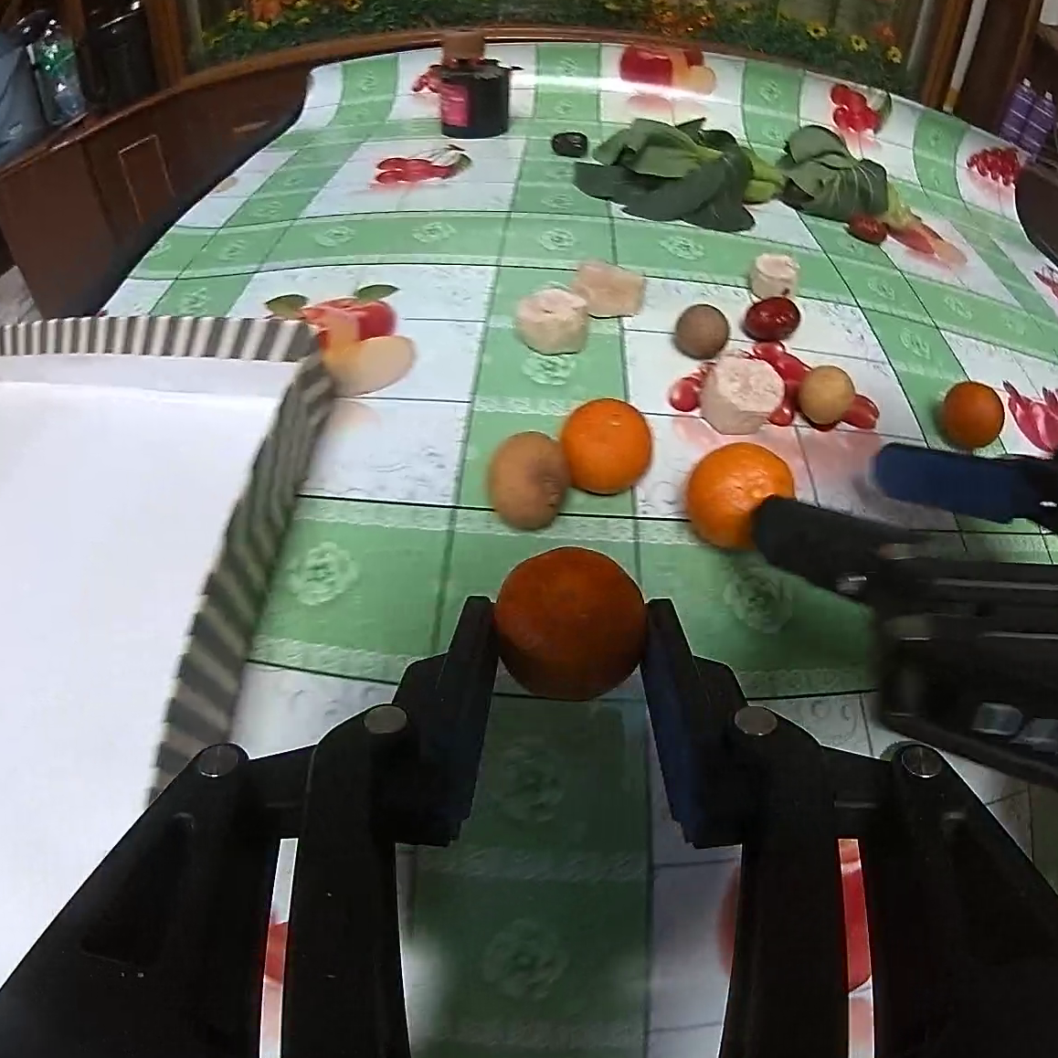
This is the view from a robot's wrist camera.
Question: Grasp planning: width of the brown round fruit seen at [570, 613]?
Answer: about 0.030 meters

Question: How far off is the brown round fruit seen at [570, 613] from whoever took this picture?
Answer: about 0.106 meters

